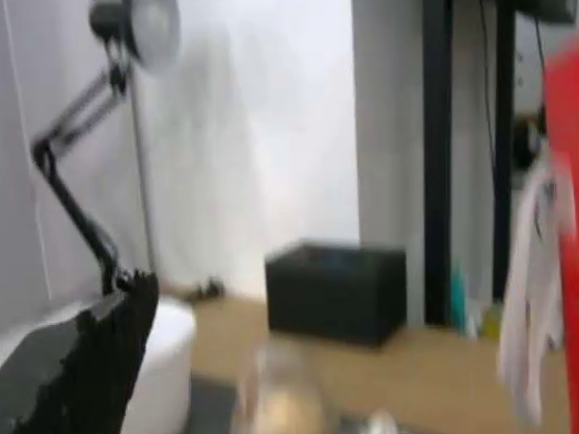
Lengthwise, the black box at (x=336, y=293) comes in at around 9 in.
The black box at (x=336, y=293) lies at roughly 31 in from the camera.
